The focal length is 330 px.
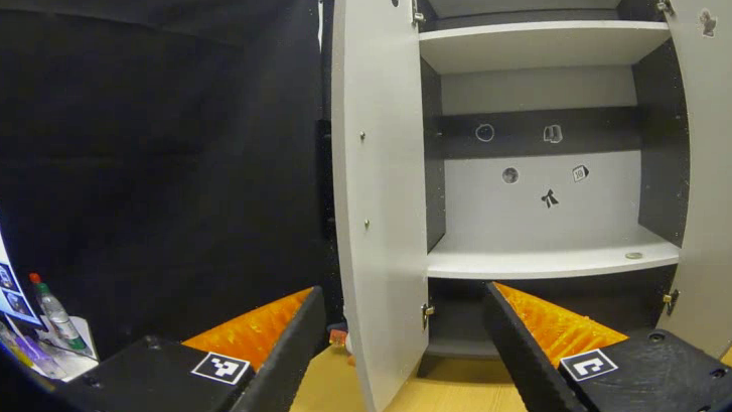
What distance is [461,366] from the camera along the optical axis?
0.681 meters

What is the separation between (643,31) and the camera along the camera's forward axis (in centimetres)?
31.4

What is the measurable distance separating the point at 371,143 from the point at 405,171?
0.107 meters

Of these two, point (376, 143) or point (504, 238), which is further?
point (504, 238)

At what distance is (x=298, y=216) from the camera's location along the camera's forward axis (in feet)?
3.696

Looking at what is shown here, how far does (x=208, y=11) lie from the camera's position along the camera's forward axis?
70.4cm

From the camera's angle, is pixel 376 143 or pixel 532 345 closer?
pixel 532 345

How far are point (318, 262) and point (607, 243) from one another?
96.4 cm

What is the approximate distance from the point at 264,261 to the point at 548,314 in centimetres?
101.6

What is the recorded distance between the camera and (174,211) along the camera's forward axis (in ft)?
2.565

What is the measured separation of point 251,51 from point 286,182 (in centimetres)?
49.7

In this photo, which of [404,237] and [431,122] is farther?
[431,122]

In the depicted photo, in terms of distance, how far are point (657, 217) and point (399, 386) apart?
23.83 inches

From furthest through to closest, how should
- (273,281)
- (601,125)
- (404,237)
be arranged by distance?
(273,281), (601,125), (404,237)

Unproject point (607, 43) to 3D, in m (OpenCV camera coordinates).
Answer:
(0.442, -0.321, 0.402)

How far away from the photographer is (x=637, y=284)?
1.732 ft

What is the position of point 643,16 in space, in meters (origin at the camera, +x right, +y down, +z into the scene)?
(0.528, -0.386, 0.341)

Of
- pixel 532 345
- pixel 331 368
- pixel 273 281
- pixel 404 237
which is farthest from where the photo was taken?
pixel 273 281

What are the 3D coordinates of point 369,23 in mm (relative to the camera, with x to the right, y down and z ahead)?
(-3, -218, 297)

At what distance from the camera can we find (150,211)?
72.6 cm

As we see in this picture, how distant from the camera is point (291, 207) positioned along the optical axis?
3.613ft

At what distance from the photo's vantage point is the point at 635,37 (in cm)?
34.5

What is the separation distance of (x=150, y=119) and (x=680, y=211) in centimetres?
117.4
